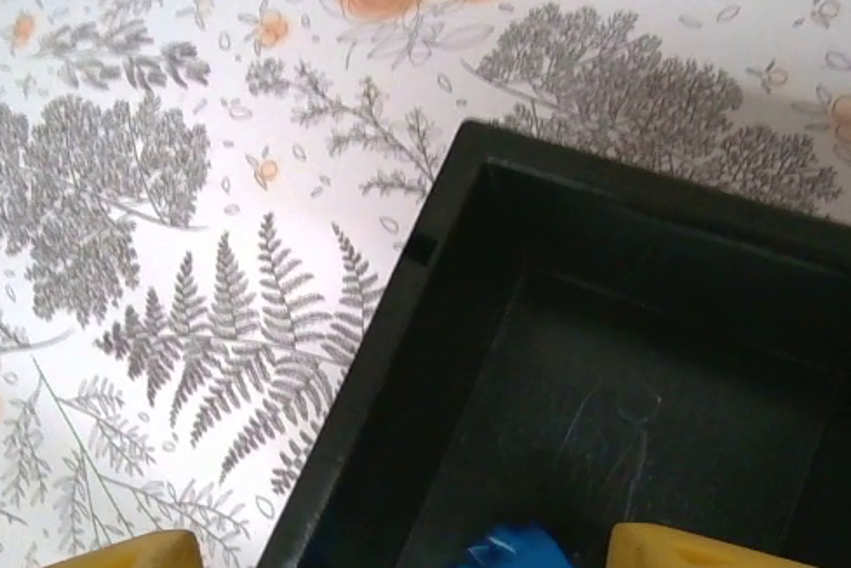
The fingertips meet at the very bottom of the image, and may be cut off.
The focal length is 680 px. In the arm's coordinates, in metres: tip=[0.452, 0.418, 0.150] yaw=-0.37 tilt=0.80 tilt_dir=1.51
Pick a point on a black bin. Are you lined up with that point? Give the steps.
Black bin: at (653, 370)
Spot straight below the gripper: (511, 539)
Gap right in the picture ≈ 0.043 m
Gap up in the picture ≈ 0.048 m
Picture right, in the arm's axes = (cos(yaw), sin(yaw)) = (cos(-0.37), sin(-0.37)) = (0.932, -0.362)
Picture up, in the arm's axes = (-sin(yaw), cos(yaw)) = (0.362, 0.932)
Move = gap right × picture right + gap up × picture up = 0.043 × (0.932, -0.362) + 0.048 × (0.362, 0.932) = (0.057, 0.029) m
New position = tip + move = (0.452, 0.418) + (0.057, 0.029) = (0.509, 0.447) m
Distance to move = √(0.057² + 0.029²) = 0.064 m
Lined up (within 0.02 m)? 0.064 ≥ 0.02, so no
